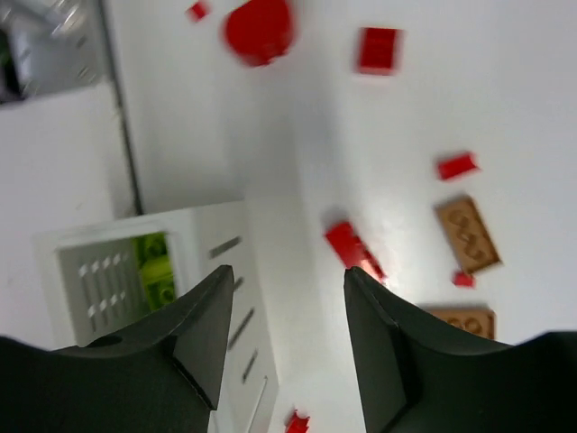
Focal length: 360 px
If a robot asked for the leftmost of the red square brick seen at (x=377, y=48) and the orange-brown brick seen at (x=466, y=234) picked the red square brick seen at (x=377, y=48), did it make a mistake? No
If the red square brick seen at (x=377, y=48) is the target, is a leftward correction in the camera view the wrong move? Yes
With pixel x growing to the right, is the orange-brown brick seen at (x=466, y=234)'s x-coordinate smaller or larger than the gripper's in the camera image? Larger
